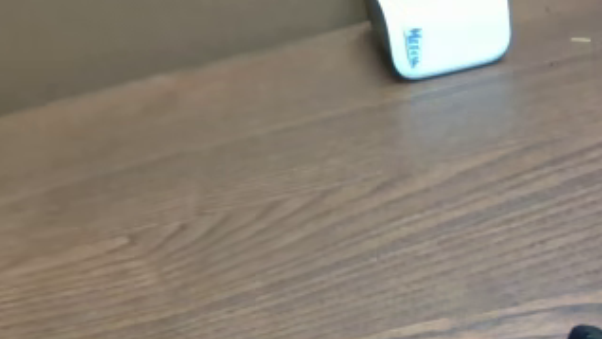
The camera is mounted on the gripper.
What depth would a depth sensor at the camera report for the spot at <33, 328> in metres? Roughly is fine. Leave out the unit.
0.34
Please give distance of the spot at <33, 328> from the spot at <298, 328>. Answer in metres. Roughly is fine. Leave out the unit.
0.16
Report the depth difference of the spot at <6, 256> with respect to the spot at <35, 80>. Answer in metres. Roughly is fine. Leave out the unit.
-0.23
